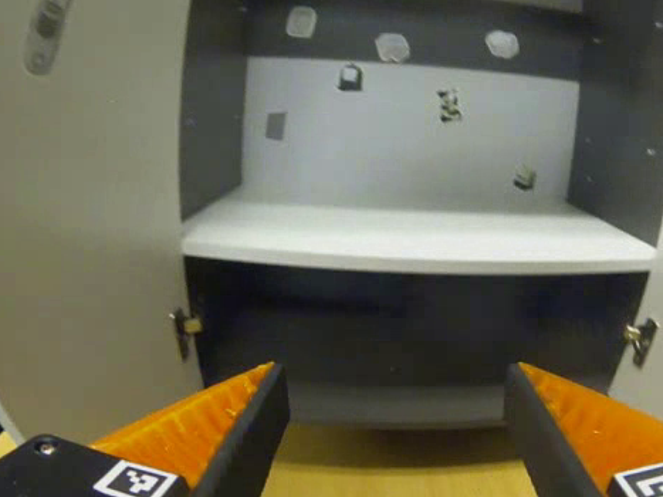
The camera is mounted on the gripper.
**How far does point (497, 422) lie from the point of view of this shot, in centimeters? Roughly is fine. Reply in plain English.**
The estimated depth of point (497, 422) from the camera is 39 cm.

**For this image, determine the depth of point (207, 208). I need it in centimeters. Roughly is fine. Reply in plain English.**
Point (207, 208) has a depth from the camera of 49 cm.

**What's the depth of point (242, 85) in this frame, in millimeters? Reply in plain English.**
Measured from the camera, point (242, 85) is 564 mm away.

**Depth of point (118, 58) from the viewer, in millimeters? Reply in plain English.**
Point (118, 58) is at a depth of 241 mm.

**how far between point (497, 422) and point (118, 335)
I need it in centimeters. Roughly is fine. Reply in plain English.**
The real-world distance between point (497, 422) and point (118, 335) is approximately 34 cm.

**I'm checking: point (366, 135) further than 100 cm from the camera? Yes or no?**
No.

